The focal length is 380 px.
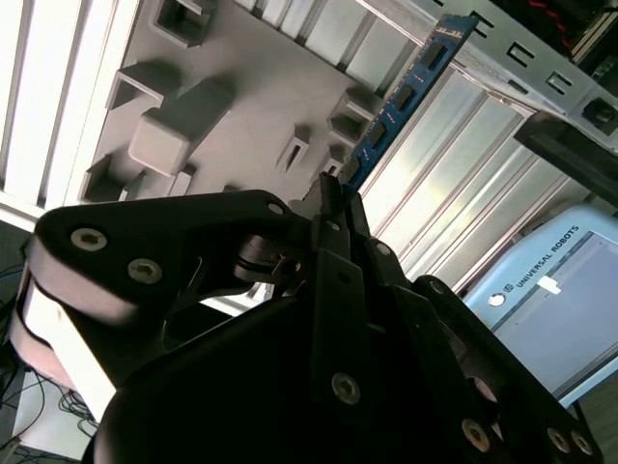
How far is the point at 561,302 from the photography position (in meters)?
0.410

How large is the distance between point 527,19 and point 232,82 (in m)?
0.225

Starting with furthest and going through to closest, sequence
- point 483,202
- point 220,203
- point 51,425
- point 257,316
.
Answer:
point 51,425 → point 483,202 → point 220,203 → point 257,316

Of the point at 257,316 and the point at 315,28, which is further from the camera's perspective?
the point at 315,28

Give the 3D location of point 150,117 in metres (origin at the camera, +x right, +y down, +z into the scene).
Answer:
(-0.082, -0.058, 0.198)

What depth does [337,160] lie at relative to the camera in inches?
12.96

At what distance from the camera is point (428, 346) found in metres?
0.086

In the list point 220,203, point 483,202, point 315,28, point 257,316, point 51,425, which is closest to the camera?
point 257,316

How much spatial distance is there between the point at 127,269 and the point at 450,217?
36.1 centimetres

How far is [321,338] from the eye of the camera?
75 millimetres

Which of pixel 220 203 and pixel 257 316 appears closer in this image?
pixel 257 316

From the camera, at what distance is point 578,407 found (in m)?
1.680

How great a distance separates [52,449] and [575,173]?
236.9cm

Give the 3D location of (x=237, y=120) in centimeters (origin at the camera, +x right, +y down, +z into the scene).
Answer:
(-6.1, -9.4, 33.3)

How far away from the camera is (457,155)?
35.2 centimetres

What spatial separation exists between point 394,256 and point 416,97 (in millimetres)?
61

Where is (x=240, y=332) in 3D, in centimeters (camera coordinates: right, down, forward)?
(-1.3, 2.0, 7.6)

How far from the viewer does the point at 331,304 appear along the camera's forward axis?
8.5cm

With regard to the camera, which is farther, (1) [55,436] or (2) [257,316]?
(1) [55,436]

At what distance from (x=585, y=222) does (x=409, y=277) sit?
0.172 m

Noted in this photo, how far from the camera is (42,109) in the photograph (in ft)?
1.106

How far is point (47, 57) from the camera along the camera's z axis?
1.033 feet

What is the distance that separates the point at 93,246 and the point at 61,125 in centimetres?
34.0
